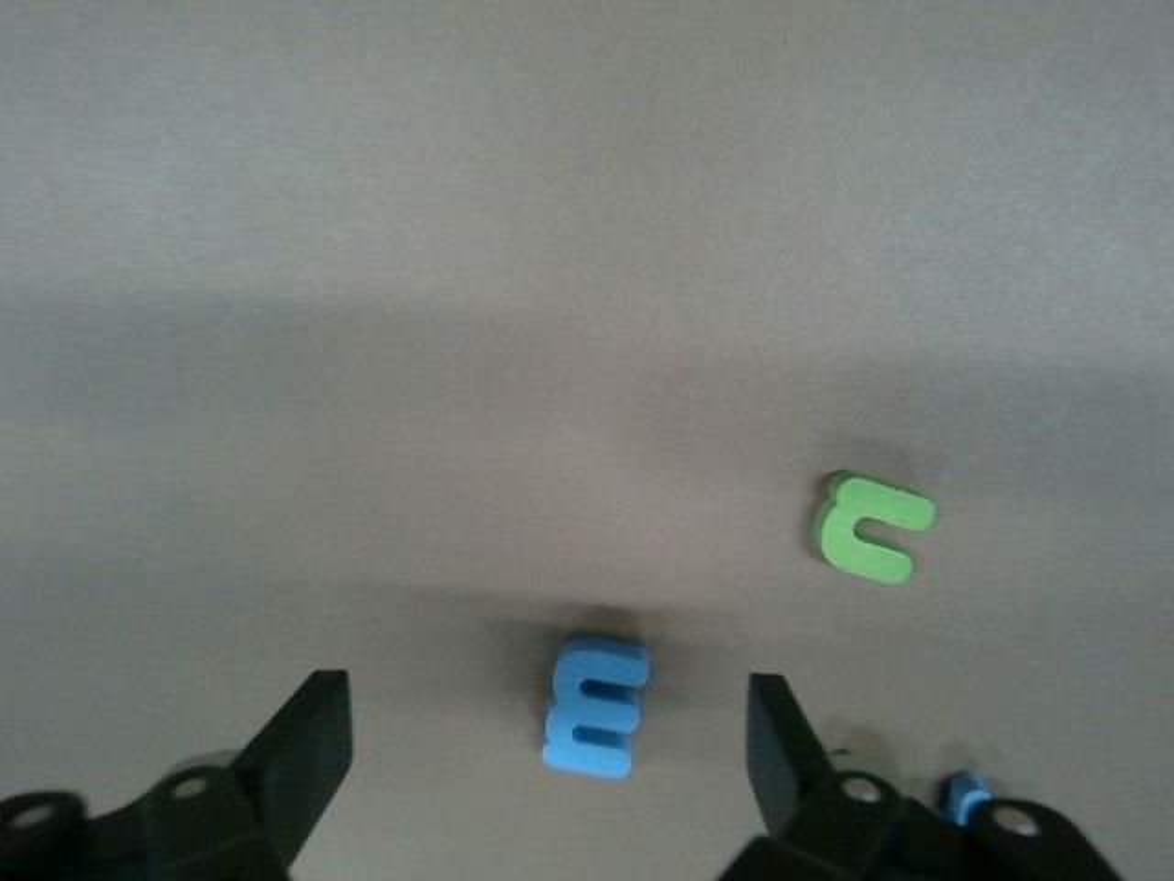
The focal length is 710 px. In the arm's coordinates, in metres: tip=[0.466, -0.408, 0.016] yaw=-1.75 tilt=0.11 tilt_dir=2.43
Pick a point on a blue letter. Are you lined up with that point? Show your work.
Blue letter: pixel (595, 702)
Spot straight below the gripper: (557, 674)
Error right in the picture ≈ 0.009 m
Error up in the picture ≈ -0.007 m
Picture right, in the arm's axes = (cos(yaw), sin(yaw)) = (cos(-1.75), sin(-1.75)) = (-0.178, -0.984)
Picture up, in the arm's axes = (-sin(yaw), cos(yaw)) = (0.984, -0.178)
Move = error right * picture right + error up * picture up = 0.009 * (-0.178, -0.984) + (-0.007) * (0.984, -0.178) = (-0.008, -0.008) m
Target = tip + move = (0.466, -0.408) + (-0.008, -0.008) = (0.458, -0.416) m
Distance to move = sqrt((-0.008)^2 + (-0.008)^2) = 0.011 m
Lined up (within 0.02 m)? 0.011 < 0.02, so yes
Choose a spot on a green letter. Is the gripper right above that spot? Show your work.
Green letter: pixel (842, 533)
Spot straight below the gripper: (557, 674)
Error right in the picture ≈ 0.070 m
Error up in the picture ≈ 0.039 m
Picture right, in the arm's axes = (cos(yaw), sin(yaw)) = (cos(-1.75), sin(-1.75)) = (-0.178, -0.984)
Picture up, in the arm's axes = (-sin(yaw), cos(yaw)) = (0.984, -0.178)
Move = error right * picture right + error up * picture up = 0.070 * (-0.178, -0.984) + 0.039 * (0.984, -0.178) = (0.026, -0.076) m
Target = tip + move = (0.466, -0.408) + (0.026, -0.076) = (0.492, -0.484) m
Distance to move = sqrt(0.026^2 + (-0.076)^2) = 0.080 m
Lined up (within 0.02 m)? 0.080 >= 0.02, so no
